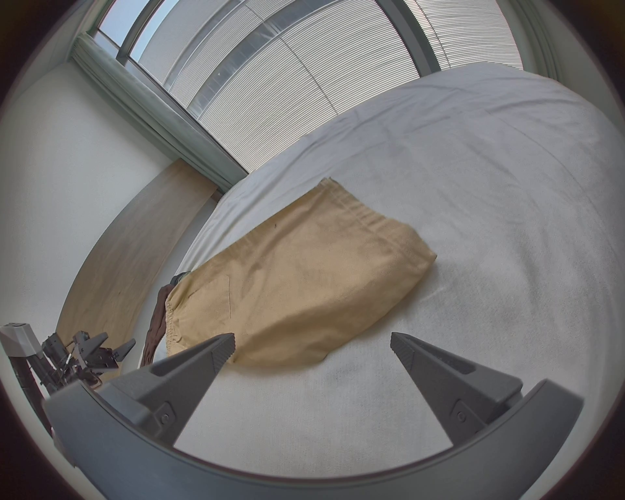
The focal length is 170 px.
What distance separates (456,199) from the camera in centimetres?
13.7

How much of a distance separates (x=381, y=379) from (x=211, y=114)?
57.47 inches

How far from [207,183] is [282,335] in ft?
4.474

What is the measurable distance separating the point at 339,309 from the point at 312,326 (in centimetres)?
2.8

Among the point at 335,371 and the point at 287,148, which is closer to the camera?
the point at 335,371

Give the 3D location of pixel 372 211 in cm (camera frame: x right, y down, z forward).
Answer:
(7.5, -4.7, 19.8)

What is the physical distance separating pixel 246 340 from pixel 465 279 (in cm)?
21.0

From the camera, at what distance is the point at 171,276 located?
784mm

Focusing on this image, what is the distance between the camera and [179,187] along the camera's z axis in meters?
0.932

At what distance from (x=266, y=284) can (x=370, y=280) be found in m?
0.140

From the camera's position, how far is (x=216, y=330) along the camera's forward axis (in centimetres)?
23.3

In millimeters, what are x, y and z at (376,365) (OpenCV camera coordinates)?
(50, 89, 110)

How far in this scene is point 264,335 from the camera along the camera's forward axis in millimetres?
155

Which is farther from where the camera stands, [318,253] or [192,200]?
[192,200]

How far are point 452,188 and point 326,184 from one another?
0.651ft

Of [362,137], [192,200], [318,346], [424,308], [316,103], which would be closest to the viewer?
[424,308]

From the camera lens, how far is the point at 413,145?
228 millimetres

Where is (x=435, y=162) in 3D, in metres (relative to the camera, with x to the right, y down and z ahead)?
(0.167, -0.118, 0.180)

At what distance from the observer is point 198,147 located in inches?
35.32

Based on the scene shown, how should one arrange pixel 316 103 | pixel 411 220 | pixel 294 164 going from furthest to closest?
pixel 316 103 > pixel 294 164 > pixel 411 220

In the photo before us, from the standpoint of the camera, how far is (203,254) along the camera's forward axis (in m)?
0.586

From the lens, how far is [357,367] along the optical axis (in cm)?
11.8

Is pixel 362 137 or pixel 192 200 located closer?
pixel 362 137
